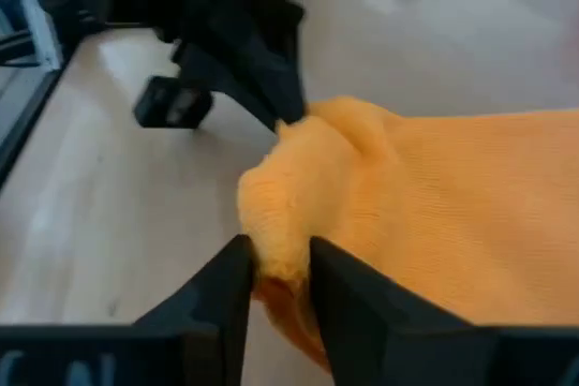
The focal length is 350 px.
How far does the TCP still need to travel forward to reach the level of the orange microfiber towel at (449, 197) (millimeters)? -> 59 mm
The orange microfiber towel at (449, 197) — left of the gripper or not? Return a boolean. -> False
